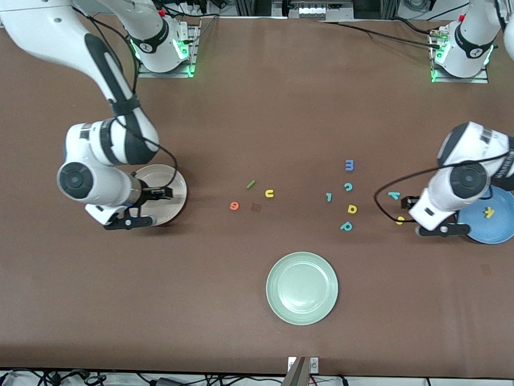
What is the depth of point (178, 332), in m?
0.99
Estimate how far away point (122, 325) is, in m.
0.99
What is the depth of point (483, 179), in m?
0.65
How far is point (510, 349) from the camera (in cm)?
97.9
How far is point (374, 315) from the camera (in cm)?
100.7
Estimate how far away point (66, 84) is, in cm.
125.6
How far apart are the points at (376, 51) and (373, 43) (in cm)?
4.1
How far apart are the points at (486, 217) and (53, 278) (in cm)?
128.5
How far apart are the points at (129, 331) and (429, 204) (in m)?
0.86
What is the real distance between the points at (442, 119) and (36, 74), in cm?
140.7
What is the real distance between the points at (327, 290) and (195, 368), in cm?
40.7
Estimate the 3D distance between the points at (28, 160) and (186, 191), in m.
0.53
